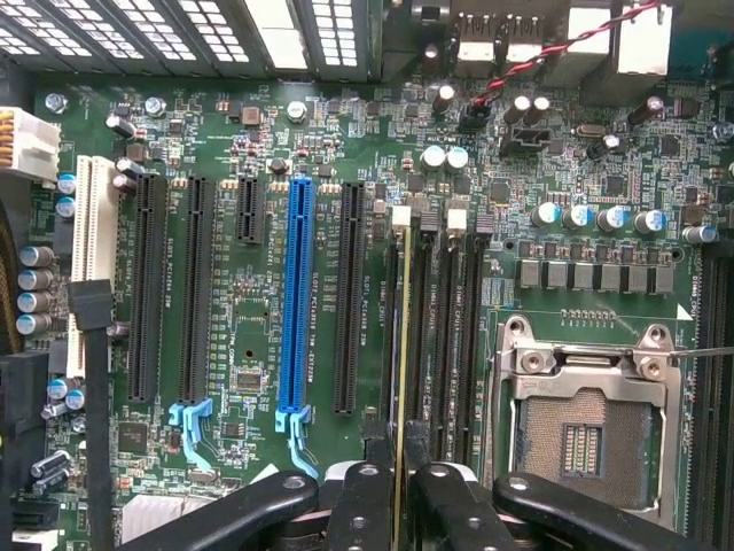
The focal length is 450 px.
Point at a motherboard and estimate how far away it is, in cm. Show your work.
Position in the image: (314, 249)
Edge pixels: (28, 313), (696, 315)
Size in pixels = √((696 - 28)² + (315 - 313)²) = 668 px
Physical size ≈ 27.0 cm
Depth = focal length · physical size / size in pixels = 450 · 27.0 / 668 = 18.2 cm
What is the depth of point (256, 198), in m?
0.17
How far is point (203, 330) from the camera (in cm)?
18.1
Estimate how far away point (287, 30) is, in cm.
14.9
